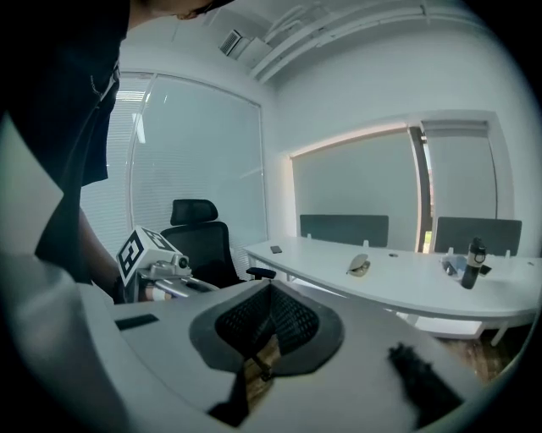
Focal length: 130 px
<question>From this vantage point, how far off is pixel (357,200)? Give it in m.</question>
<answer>About 1.026 meters.</answer>
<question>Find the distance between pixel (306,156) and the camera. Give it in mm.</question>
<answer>About 1351 millimeters.</answer>
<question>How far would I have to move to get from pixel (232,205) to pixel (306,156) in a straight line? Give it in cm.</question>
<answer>About 98.8 centimeters.</answer>
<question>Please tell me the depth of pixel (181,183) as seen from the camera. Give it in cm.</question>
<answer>About 79.4 centimeters.</answer>
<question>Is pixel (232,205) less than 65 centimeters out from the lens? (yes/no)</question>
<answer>No.</answer>
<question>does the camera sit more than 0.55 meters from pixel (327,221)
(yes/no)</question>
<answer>Yes.</answer>
